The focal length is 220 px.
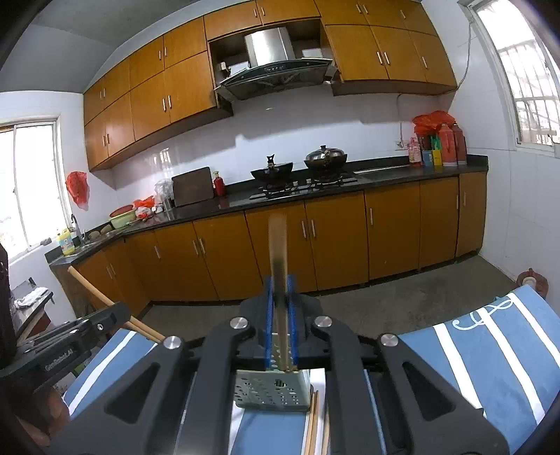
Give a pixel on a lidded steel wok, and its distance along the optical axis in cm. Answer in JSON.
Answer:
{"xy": [326, 158], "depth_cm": 137.8}

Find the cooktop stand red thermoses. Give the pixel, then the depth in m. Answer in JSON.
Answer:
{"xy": [453, 145], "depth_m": 1.199}

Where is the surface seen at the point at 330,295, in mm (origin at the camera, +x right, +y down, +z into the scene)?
(374, 487, 1477)

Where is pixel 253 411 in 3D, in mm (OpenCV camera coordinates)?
(-42, 303, 259)

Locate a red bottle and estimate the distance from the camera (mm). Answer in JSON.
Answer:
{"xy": [219, 184], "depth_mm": 1797}

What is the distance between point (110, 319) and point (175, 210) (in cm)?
182.8

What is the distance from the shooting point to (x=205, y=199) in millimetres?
1856

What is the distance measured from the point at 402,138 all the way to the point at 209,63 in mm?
1733

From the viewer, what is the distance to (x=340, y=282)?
1.456m

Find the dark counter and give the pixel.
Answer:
[385, 175]

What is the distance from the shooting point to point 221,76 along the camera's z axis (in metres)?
1.415

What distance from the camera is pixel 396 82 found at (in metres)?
1.173

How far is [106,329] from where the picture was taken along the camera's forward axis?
0.115m

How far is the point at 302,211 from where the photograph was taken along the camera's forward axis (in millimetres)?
1308

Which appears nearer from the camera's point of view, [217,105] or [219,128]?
[217,105]

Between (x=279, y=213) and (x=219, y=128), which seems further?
(x=219, y=128)

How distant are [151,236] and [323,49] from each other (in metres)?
2.064

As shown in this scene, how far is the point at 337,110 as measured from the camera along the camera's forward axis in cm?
158.4

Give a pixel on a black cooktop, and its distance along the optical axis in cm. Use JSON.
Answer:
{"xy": [305, 187], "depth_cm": 136.1}

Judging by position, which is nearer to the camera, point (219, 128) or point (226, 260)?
point (226, 260)

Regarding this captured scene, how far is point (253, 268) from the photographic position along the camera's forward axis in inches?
57.53

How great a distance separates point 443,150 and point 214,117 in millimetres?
1910

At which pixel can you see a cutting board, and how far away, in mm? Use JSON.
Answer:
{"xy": [193, 186], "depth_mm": 1841}
